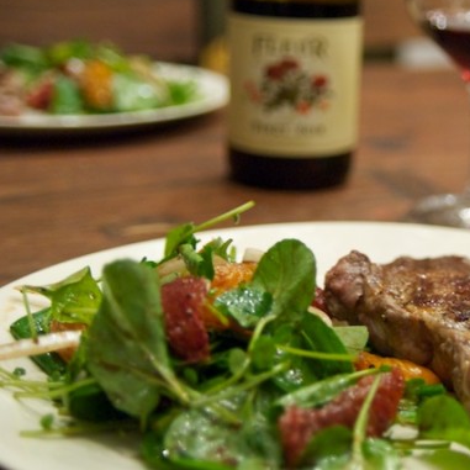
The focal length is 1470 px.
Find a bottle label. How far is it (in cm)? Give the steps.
Location: (294, 85)
Opposite edges: (291, 19), (296, 156)
Apparent span = √((296 - 291)² + (156 - 19)²) = 137 px
Physical span ≈ 8.3 cm
Depth = focal length · physical span / apparent span = 1470 · 8.3 / 137 = 89.1 cm
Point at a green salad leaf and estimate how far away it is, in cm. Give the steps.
Location: (131, 341)
Opposite edges: (122, 260), (141, 420)
Apparent span = √((141 - 122)² + (420 - 260)²) = 161 px
Physical span ≈ 6.4 cm
Depth = focal length · physical span / apparent span = 1470 · 6.4 / 161 = 58.4 cm
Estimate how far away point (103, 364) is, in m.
0.58
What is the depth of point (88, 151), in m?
0.99
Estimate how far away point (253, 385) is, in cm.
59.2
